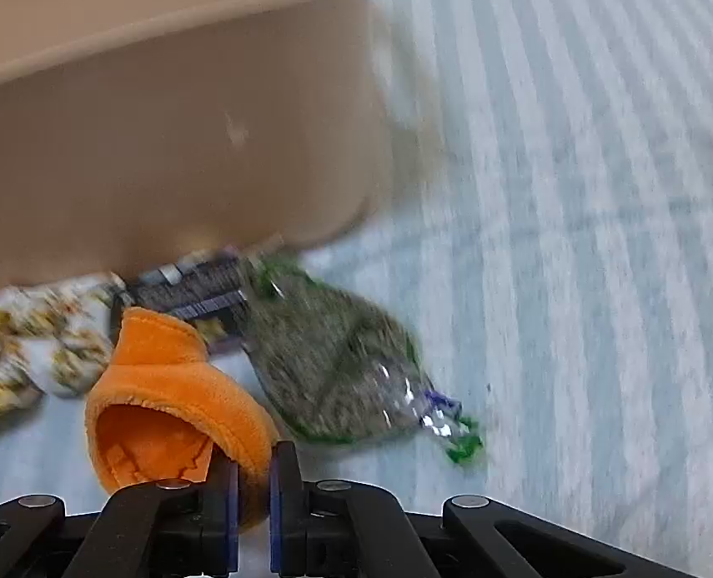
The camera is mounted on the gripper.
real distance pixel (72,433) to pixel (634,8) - 387 mm
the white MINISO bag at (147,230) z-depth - white MINISO bag not found
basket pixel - (57,163)
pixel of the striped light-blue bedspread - (590,313)
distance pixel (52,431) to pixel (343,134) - 149 mm
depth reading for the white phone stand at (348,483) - not in frame
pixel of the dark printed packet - (191,288)
